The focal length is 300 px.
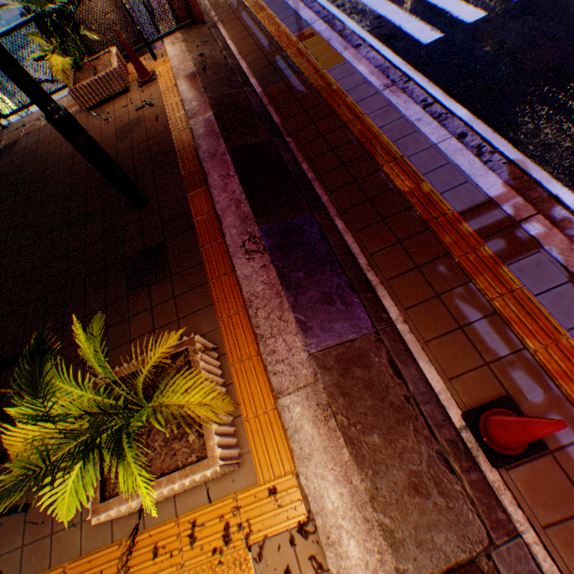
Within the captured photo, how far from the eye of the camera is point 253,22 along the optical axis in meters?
6.39

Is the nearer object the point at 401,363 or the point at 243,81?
the point at 401,363

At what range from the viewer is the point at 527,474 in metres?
2.11

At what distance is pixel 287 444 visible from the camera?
239 cm

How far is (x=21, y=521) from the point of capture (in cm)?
266

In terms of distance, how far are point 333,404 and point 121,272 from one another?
9.90ft

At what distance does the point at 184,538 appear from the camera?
2282mm

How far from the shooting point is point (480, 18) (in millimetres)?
4860

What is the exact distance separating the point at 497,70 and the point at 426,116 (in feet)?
4.85

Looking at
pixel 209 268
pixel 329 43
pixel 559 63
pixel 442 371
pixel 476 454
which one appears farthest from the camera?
pixel 329 43

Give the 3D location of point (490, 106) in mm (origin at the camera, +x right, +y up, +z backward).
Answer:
(2695, 2398, -3978)

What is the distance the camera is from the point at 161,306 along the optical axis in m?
3.35

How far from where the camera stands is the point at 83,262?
4.02 metres

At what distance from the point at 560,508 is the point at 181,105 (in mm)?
6709

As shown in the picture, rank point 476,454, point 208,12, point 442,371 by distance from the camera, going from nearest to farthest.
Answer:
point 476,454
point 442,371
point 208,12

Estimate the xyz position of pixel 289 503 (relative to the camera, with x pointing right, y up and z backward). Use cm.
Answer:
(2, -160, -221)

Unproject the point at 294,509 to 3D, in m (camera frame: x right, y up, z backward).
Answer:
(0.05, -1.63, -2.19)

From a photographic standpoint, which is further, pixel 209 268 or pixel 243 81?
pixel 243 81

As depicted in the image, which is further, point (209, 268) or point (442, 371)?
point (209, 268)

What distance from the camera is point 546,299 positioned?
258 centimetres

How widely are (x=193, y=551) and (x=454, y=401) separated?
2.30 meters

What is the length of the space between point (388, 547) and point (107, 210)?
498 centimetres

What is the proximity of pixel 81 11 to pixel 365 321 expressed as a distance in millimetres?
8010
